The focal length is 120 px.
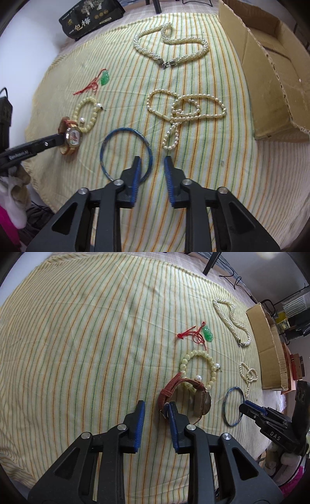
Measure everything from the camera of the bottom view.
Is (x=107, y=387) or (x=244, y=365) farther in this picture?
(x=244, y=365)

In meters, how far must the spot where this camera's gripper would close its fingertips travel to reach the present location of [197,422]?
0.064

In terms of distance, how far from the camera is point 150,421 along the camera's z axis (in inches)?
4.82

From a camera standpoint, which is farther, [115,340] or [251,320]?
[251,320]

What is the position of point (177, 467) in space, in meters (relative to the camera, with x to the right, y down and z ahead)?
(0.029, 0.123, 0.121)

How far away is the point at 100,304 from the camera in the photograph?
0.121 metres

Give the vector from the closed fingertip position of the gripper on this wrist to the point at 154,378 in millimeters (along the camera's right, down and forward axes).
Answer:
(-1, -30, 0)

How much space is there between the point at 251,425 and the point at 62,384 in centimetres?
34.3

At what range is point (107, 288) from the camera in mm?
127

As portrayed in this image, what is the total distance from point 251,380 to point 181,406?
190 mm

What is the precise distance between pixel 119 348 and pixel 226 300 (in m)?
0.287

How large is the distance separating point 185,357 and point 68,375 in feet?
0.456

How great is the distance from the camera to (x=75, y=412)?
3.82 inches

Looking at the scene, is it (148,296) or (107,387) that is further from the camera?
(148,296)

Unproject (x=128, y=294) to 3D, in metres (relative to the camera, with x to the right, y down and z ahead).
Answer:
(-0.038, -0.111, 0.136)

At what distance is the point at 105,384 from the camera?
0.113 meters

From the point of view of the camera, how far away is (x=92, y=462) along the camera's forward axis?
0.158ft

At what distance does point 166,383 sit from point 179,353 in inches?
1.64

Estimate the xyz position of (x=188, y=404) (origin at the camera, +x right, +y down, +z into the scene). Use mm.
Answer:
(40, 36, 140)

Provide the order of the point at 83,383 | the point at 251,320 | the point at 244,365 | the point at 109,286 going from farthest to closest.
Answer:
the point at 251,320
the point at 244,365
the point at 109,286
the point at 83,383

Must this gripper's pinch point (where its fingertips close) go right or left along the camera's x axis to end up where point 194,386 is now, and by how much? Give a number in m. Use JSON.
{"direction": "right", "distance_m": 0.045}

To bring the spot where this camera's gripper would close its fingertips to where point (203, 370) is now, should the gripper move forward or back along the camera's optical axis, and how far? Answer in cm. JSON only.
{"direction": "forward", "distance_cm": 2.6}

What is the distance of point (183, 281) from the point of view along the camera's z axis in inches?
7.17

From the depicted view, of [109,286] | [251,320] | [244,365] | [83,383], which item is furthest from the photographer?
[251,320]

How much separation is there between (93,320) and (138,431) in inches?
4.97

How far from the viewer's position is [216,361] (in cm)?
16.7

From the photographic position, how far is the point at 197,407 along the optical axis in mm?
129
